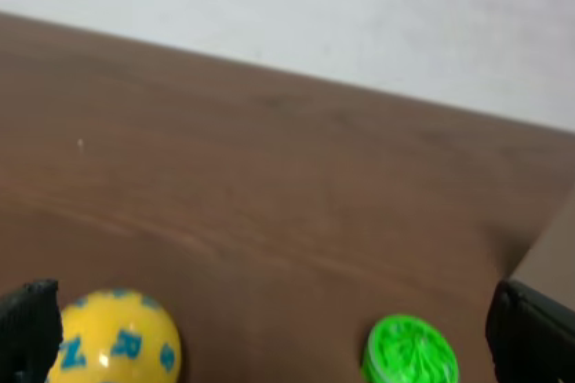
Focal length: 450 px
How far sideways must you move the gripper to be aligned with the green disc?
0.078m right
Project the fingertip-to-green disc vector onto the approach axis: how long is it?
0.096m
Which one, up or down in the camera frame, makes the tool point straight at the green disc?
down
